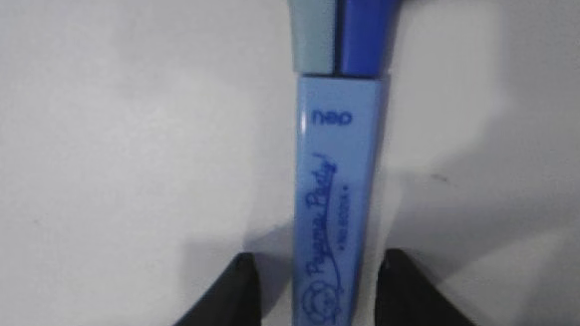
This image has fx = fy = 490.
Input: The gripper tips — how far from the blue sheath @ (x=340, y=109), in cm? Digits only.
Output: 4.0
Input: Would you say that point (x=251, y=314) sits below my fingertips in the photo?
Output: yes
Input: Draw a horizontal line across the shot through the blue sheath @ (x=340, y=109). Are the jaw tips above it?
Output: no
